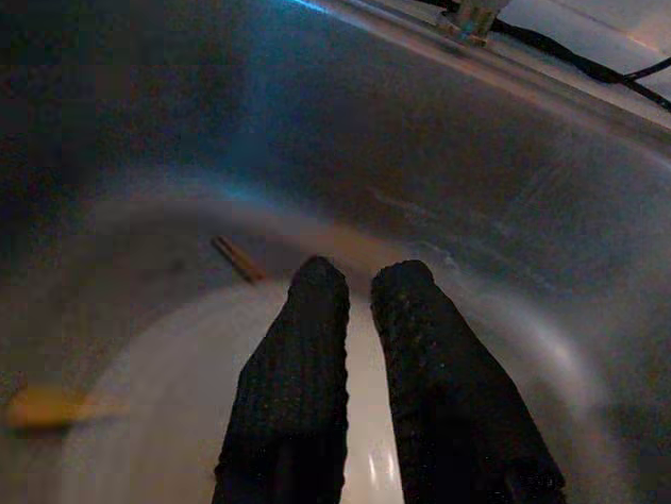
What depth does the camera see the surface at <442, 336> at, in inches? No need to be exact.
about 3 in
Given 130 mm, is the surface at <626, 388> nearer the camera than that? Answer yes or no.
no
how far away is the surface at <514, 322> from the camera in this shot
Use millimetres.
about 360 mm
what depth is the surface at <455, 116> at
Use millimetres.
about 285 mm
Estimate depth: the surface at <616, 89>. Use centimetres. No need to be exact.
about 33 cm
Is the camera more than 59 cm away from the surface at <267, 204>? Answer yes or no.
no
